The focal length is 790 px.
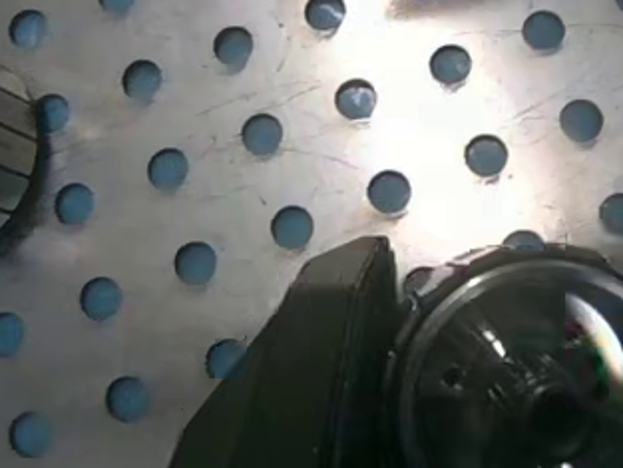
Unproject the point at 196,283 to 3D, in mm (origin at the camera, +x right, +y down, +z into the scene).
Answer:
(-16, 7, 119)

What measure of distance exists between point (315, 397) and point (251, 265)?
0.149ft

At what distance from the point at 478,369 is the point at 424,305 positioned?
0.011 metres

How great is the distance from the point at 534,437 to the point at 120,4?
0.092m

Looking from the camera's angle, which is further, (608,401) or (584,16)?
(584,16)

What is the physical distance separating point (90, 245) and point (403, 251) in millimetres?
47

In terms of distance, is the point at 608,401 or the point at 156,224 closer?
the point at 608,401

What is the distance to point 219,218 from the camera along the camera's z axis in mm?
120

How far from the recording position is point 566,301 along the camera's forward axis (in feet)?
0.306

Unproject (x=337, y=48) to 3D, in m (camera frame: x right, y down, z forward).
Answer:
(0.004, -0.029, 0.120)

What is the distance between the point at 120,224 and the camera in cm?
12.3

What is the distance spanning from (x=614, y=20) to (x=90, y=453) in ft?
0.327

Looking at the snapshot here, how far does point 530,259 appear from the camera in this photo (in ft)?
0.312

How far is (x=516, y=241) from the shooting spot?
109mm

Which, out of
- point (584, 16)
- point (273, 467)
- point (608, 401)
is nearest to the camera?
point (273, 467)

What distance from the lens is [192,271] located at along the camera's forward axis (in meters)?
0.120

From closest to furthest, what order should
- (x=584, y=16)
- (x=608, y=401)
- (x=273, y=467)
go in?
(x=273, y=467)
(x=608, y=401)
(x=584, y=16)

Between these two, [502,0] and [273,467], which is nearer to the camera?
[273,467]

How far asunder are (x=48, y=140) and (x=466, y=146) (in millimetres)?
65

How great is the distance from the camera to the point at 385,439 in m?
0.095

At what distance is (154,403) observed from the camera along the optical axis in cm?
11.8

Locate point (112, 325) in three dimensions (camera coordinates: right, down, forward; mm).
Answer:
(-29, 13, 121)

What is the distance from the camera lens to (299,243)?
0.117 meters
